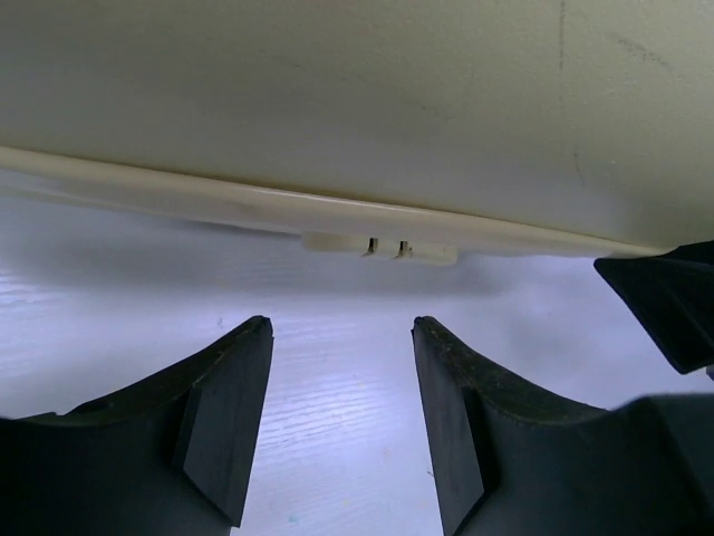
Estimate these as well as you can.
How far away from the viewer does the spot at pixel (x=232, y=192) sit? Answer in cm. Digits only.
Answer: 12.7
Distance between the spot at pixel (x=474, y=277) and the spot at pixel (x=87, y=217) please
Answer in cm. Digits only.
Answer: 26.5
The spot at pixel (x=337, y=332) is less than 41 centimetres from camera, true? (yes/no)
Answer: yes
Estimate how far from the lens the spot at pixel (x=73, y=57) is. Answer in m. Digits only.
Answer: 0.081
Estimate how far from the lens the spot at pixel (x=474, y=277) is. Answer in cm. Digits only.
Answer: 34.9
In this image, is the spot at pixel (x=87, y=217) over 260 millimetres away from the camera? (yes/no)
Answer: no
